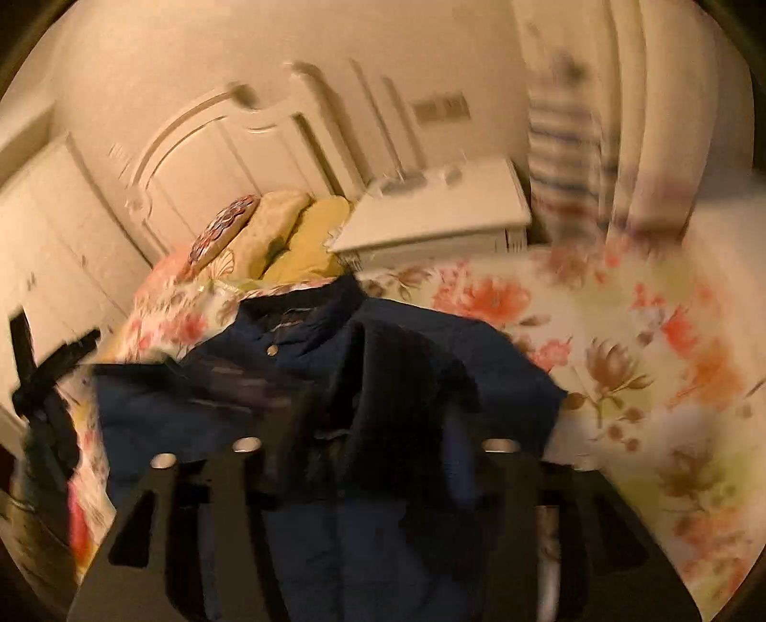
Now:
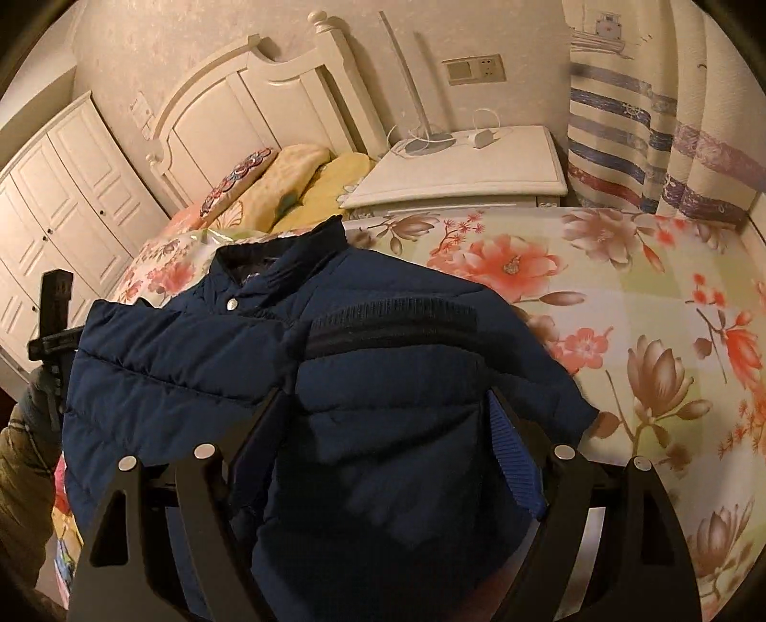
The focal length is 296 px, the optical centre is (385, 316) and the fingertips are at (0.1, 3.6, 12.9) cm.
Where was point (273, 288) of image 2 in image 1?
[314, 335]
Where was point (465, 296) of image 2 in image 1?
[466, 330]
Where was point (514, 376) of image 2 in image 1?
[505, 381]
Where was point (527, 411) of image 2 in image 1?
[515, 402]
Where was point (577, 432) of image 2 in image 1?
[555, 407]
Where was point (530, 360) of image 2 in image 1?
[517, 366]
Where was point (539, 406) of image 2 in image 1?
[527, 394]
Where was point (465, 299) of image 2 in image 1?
[467, 331]
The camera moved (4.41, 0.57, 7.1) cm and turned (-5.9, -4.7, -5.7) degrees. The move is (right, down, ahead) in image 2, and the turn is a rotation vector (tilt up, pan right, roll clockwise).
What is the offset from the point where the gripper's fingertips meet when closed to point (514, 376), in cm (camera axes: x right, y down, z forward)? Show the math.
Match in image 1: (505, 381)
Lens distortion: too large to triangulate
Depth: about 12.9 cm
Right of the camera: about 6.2 cm
Down from the camera: about 2.9 cm
From the fingertips = (right, down, depth) - fingertips = (6.2, 2.9, 12.9) - (0.1, 3.6, 12.9) = (6.1, -0.7, 0.0) cm
Between the fingers? no
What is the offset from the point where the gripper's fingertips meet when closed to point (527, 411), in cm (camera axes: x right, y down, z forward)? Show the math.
Match in image 1: (515, 402)
Lens distortion: too large to triangulate
Depth: about 11.7 cm
Right of the camera: about 6.4 cm
Down from the camera: about 4.3 cm
From the fingertips = (right, down, depth) - fingertips = (6.4, 4.3, 11.7) - (0.1, 3.6, 12.9) = (6.3, 0.7, -1.2) cm
Between the fingers? no
